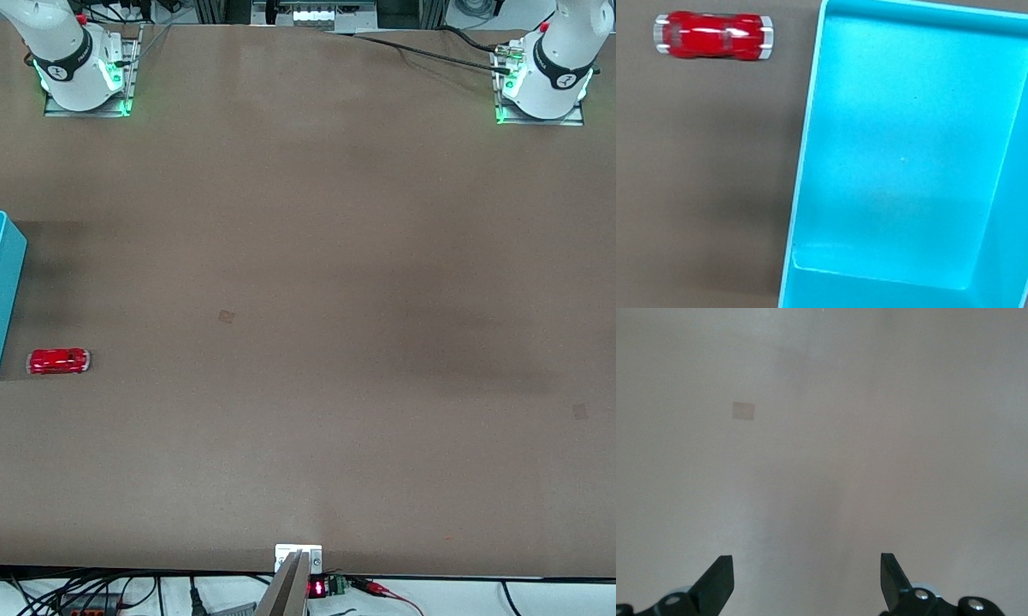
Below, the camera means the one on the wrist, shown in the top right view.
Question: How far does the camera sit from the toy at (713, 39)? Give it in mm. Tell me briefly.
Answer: The toy at (713, 39) is at a depth of 457 mm.

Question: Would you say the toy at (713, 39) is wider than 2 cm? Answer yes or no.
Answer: Yes

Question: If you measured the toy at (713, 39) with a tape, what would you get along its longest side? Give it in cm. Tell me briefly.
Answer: The maximum extent of the toy at (713, 39) is roughly 11.6 cm.

